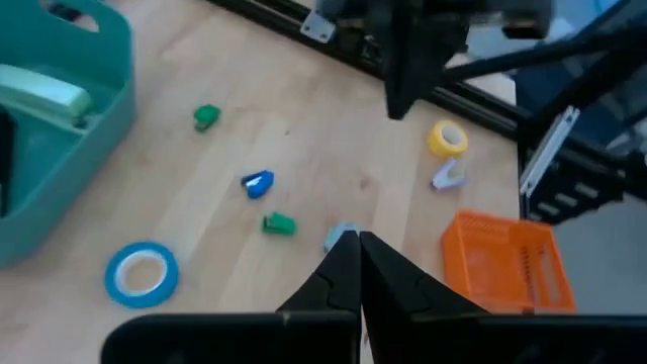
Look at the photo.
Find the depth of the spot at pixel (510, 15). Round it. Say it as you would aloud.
twenty-one centimetres
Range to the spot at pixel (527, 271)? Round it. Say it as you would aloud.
forty-six centimetres
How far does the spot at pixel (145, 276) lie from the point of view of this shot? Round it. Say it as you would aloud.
thirty-three centimetres
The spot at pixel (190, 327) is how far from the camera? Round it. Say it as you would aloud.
four centimetres
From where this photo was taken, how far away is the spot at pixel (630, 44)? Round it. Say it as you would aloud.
forty-five centimetres
